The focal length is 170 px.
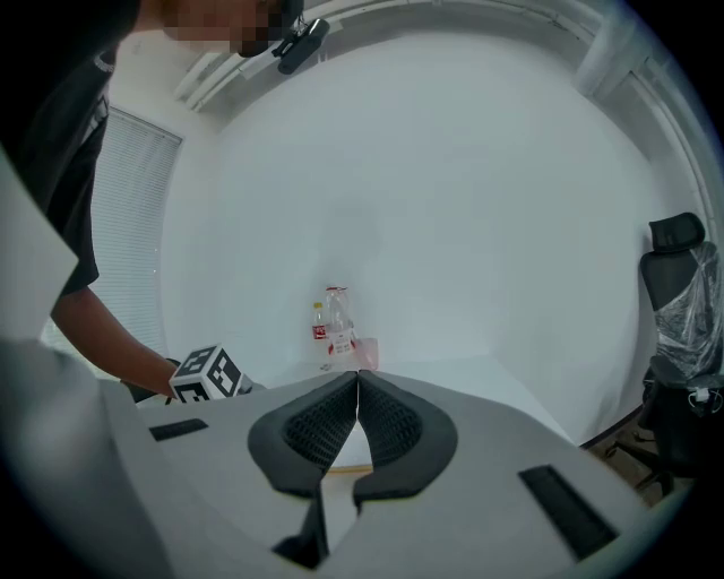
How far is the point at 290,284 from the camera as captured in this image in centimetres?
64.6

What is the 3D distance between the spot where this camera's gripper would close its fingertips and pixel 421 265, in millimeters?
470

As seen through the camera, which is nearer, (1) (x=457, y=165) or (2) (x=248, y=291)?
(1) (x=457, y=165)

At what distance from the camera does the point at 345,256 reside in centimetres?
58.2

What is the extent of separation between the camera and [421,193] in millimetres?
508

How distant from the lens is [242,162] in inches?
29.83

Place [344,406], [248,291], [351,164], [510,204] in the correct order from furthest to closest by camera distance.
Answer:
[248,291] → [351,164] → [510,204] → [344,406]

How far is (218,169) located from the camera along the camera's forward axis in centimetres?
83.6

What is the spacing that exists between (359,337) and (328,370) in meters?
0.164

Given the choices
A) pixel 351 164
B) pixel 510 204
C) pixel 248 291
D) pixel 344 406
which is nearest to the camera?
pixel 344 406

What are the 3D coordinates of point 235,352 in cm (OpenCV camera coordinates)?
(-65.3, 33.7, 74.8)

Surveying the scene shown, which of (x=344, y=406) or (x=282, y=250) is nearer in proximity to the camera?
(x=344, y=406)

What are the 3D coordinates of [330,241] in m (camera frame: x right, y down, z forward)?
(-0.107, -0.167, 0.596)

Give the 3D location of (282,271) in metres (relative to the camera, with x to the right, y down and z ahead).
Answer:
(-0.318, -0.064, 0.655)

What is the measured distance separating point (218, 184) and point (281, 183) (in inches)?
23.81

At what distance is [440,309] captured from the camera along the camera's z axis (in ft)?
1.650

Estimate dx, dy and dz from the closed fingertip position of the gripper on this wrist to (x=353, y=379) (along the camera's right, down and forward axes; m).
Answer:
(0.003, 0.003, -0.009)

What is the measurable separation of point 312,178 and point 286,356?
2.464 feet

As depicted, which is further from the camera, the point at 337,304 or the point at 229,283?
the point at 229,283

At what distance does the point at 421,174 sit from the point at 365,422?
0.659 meters

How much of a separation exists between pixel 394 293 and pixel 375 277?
0.081m

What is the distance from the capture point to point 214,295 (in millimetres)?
795

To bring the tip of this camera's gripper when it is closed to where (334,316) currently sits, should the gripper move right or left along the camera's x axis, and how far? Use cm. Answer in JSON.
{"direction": "left", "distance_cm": 8.2}

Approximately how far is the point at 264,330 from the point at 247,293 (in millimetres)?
196

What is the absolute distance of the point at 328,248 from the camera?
599mm

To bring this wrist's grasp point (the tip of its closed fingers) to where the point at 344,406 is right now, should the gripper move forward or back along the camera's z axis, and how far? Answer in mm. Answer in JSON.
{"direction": "back", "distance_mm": 20}

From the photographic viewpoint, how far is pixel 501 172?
42.6 centimetres
